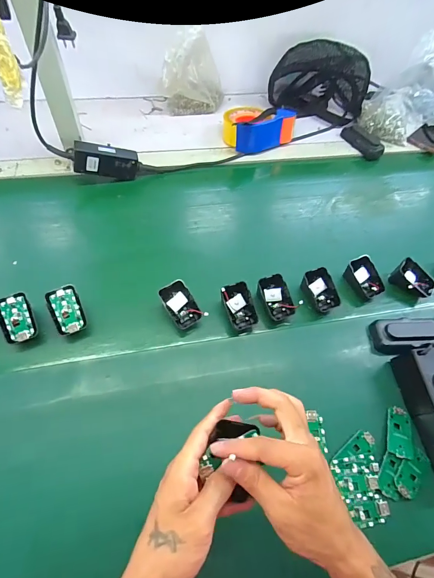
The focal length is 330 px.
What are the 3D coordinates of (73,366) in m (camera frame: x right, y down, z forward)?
(-0.197, 0.107, 0.451)

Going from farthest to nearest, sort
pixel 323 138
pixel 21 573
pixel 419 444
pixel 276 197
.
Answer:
pixel 323 138 > pixel 276 197 > pixel 419 444 > pixel 21 573

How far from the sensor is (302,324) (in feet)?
1.73

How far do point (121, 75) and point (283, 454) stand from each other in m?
0.91

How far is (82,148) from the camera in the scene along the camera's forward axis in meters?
0.60

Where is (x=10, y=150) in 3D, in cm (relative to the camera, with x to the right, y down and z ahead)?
(-44.9, -30.1, 71.2)

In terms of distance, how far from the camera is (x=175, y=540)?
24.5cm

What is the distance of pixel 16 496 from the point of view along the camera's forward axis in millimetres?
407

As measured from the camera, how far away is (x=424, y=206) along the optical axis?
73.6 cm

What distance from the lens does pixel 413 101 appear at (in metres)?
0.73

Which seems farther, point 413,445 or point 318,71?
point 318,71

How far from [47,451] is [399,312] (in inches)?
22.21

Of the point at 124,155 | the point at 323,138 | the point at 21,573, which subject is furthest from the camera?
the point at 323,138

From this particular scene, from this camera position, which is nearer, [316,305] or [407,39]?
[316,305]

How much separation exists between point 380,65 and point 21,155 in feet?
4.32

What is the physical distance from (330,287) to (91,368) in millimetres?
382

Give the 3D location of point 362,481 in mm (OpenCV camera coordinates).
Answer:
(178, 235, 401)

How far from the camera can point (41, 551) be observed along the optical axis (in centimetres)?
38.9

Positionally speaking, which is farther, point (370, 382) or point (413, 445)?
point (370, 382)

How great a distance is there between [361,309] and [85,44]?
83.8 centimetres

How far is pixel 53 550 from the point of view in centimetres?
39.4

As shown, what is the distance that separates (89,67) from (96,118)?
126mm

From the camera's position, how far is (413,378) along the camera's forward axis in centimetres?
44.2
